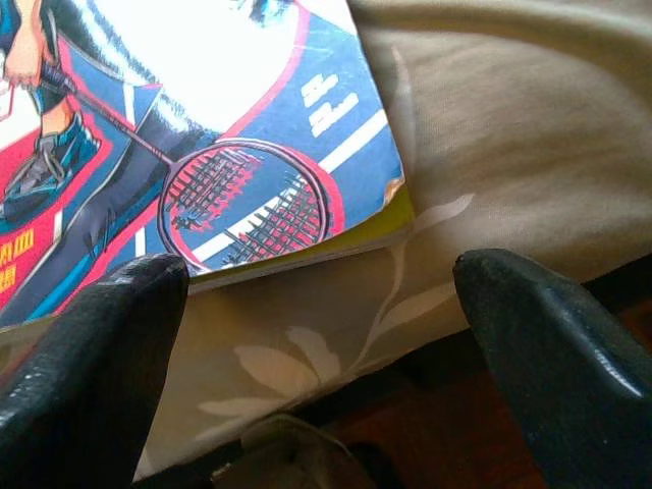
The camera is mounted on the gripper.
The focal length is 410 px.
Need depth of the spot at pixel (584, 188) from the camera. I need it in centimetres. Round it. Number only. 13
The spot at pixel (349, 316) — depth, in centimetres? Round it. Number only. 13
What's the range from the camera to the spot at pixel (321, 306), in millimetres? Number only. 129
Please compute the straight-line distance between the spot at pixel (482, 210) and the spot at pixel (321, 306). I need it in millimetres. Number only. 60
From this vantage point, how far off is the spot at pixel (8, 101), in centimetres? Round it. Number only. 14
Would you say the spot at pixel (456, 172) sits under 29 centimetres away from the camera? yes
